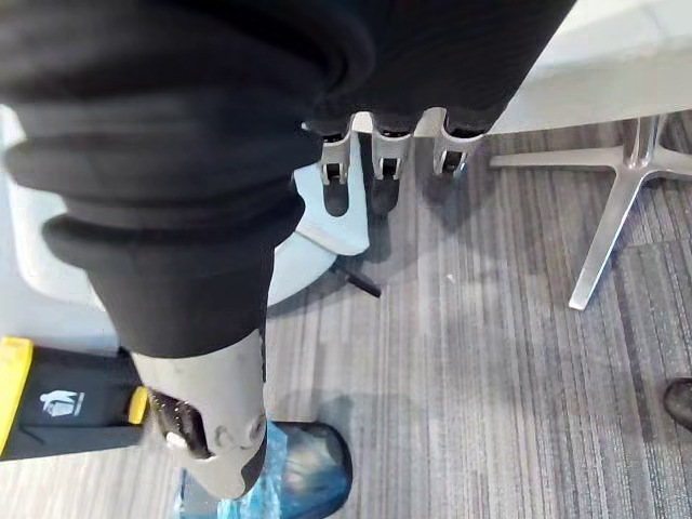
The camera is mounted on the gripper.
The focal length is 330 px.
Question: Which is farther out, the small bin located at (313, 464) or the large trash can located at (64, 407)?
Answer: the large trash can

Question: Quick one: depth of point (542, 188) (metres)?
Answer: 0.620 m

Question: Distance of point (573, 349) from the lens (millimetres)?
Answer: 525 mm

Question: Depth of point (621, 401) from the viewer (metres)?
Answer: 0.474 m

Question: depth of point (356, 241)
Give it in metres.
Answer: 0.719 m

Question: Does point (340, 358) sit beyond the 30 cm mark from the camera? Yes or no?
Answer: yes

